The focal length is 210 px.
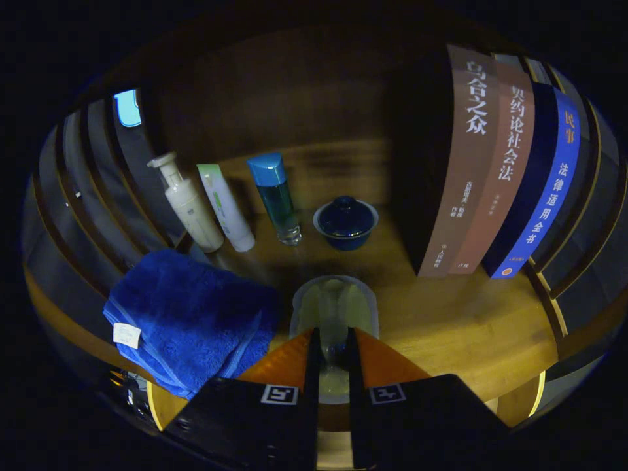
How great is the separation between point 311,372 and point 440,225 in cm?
16.4

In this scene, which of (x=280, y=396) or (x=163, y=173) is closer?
(x=280, y=396)

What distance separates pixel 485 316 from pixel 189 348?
11.37 inches

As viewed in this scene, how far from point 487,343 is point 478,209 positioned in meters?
0.156

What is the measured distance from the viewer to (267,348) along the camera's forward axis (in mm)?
180

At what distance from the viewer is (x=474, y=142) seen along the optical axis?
0.104m

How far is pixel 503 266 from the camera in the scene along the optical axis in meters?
0.170

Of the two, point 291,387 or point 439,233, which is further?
point 439,233

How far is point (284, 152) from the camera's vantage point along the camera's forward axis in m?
0.285

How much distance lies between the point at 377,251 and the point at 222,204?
0.205 metres

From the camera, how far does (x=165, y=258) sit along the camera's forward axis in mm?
205

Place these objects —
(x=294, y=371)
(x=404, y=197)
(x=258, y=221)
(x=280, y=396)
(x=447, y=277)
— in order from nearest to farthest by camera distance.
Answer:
(x=280, y=396) → (x=294, y=371) → (x=447, y=277) → (x=404, y=197) → (x=258, y=221)

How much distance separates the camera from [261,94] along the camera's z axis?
21.9 cm

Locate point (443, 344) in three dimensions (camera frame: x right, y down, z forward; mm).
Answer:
(122, 120, 152)

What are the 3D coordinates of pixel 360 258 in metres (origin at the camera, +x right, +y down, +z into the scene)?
(0.057, 0.032, 0.259)

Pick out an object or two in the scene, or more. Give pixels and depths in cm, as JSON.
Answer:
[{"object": "dark blue lidded ceramic bowl", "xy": [345, 224], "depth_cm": 23.5}, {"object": "warm wooden desk", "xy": [466, 320], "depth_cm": 16.3}, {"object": "folded deep-blue terry towel", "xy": [192, 320], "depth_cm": 15.1}, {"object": "white pump bottle", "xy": [189, 202], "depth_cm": 25.2}, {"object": "blue cap", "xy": [267, 170], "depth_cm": 20.8}]

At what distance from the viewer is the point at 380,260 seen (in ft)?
0.820

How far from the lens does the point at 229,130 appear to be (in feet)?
0.853
